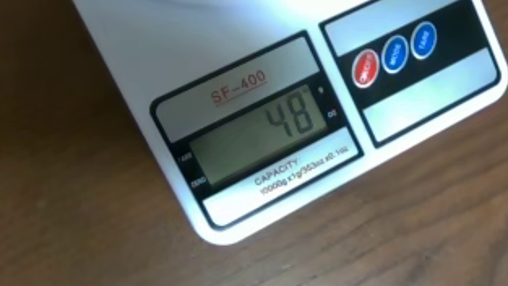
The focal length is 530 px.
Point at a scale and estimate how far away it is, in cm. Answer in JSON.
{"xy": [301, 54], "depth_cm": 20.7}
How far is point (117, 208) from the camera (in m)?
0.209
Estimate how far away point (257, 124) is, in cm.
20.4
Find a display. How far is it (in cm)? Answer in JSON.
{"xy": [250, 140], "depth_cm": 20.4}
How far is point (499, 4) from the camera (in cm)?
25.2
